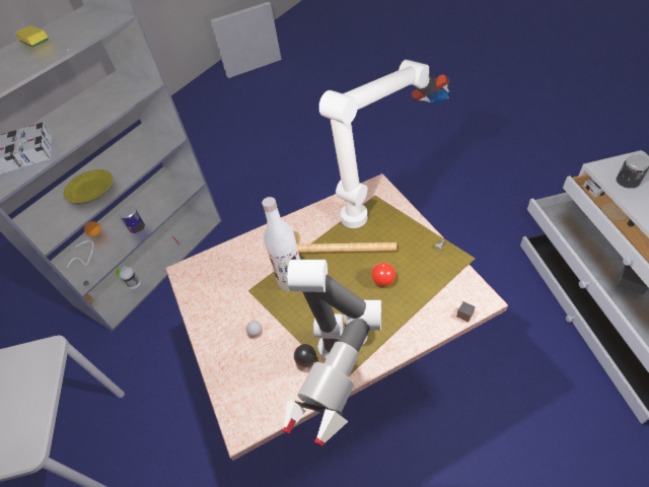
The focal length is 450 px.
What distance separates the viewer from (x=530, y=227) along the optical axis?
219.9 cm

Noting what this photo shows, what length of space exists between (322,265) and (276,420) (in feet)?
1.513

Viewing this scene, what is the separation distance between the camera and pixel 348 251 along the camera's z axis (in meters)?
1.274

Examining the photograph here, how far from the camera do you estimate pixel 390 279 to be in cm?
116.5

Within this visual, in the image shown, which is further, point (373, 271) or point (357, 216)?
point (357, 216)

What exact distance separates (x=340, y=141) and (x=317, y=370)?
593 millimetres

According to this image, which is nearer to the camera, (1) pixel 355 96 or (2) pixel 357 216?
(1) pixel 355 96

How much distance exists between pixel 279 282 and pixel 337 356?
0.485 meters

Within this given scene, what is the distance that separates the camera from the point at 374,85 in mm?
1127

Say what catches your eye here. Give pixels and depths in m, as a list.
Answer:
- block [465,311]: 1.090 m
- ball [304,355]: 1.038 m
- bottle [279,242]: 1.077 m
- hammer [344,247]: 1.271 m

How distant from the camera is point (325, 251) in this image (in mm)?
1281

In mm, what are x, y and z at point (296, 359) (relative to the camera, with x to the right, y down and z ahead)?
(-64, 268, 1045)

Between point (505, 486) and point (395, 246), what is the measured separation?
3.055ft

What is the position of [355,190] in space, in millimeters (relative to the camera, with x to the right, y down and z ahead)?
(85, -146, 1243)

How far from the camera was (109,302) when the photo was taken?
2.173 m

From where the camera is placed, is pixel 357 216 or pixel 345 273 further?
pixel 357 216

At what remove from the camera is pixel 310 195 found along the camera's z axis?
2.519 m

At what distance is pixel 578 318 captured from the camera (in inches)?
70.29
